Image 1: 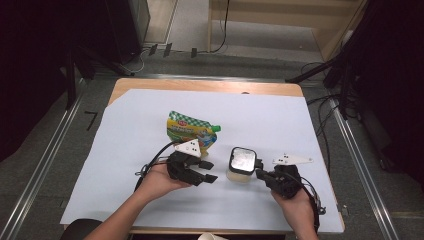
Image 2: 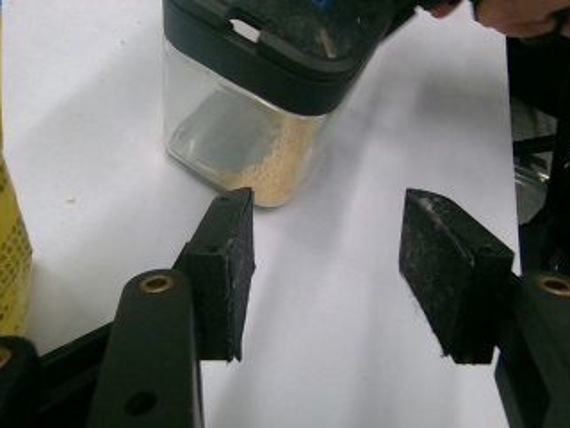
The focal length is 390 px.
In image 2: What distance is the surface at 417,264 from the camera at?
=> 9.6 cm
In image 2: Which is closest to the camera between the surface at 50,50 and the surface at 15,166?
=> the surface at 15,166
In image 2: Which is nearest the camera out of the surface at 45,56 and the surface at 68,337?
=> the surface at 68,337
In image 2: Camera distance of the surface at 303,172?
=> 17.2 cm
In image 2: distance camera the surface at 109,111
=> 19.9 cm
